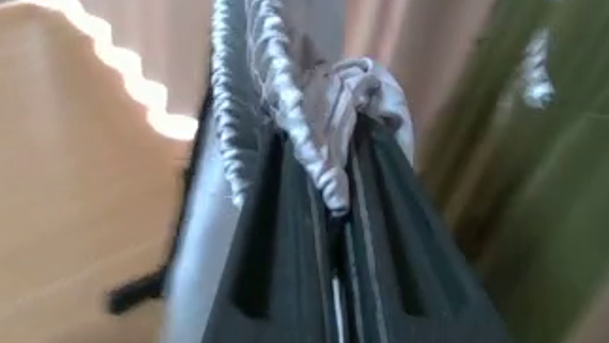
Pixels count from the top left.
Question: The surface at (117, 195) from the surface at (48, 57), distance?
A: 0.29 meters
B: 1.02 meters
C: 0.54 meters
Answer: C: 0.54 meters

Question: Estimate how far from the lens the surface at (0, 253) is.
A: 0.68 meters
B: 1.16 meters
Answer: B: 1.16 meters

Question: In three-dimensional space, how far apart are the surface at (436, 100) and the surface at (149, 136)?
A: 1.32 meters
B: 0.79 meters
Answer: B: 0.79 meters

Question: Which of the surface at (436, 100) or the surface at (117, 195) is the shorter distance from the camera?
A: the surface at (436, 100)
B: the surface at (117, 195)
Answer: A: the surface at (436, 100)

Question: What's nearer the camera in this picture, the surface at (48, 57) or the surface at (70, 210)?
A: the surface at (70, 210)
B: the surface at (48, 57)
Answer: A: the surface at (70, 210)

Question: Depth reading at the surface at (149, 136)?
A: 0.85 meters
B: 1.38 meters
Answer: B: 1.38 meters

